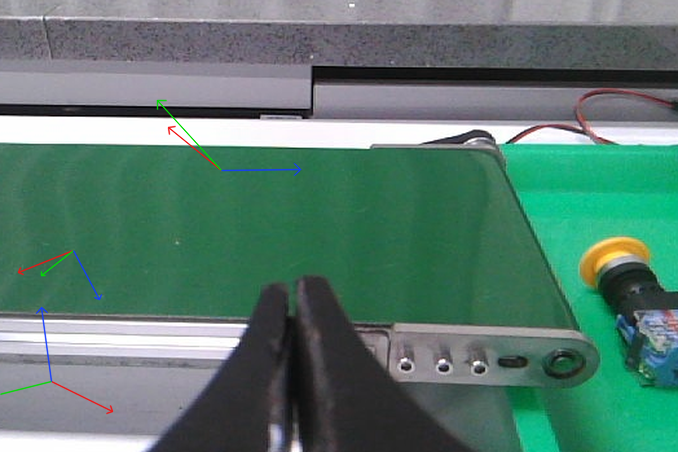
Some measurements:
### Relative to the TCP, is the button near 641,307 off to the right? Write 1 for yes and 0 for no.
1

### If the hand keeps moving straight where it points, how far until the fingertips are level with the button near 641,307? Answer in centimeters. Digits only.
18.0

